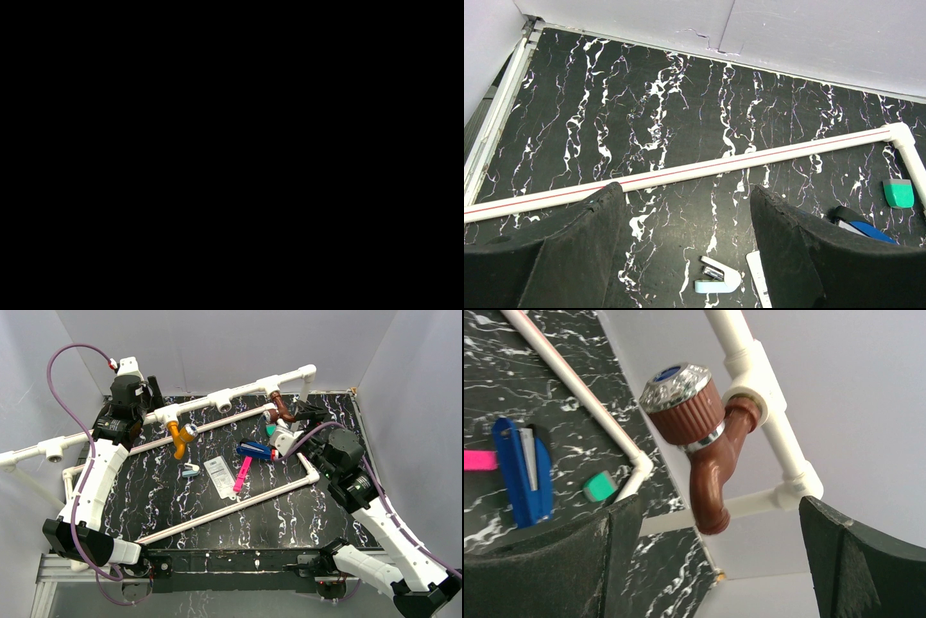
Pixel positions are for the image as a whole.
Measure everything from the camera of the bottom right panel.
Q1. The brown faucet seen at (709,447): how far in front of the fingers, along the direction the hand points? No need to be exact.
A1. 0.02 m from the fingertips.

